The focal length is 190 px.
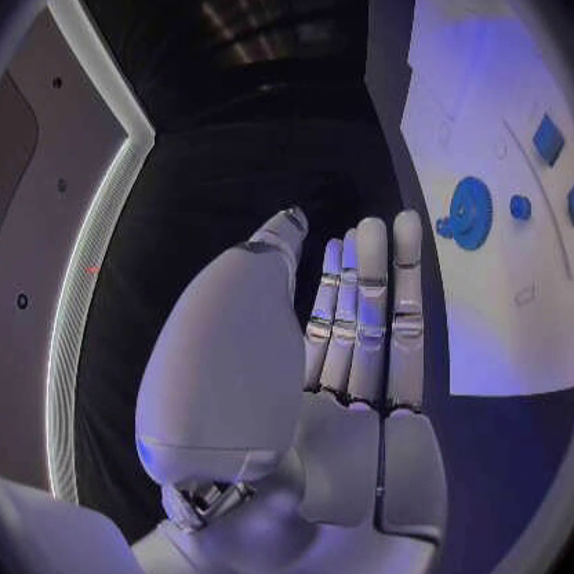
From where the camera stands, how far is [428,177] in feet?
0.748

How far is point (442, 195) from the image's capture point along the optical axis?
0.641ft

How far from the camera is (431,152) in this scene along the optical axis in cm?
20.6

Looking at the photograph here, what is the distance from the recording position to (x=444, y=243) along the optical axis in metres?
0.200

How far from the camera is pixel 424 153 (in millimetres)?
229
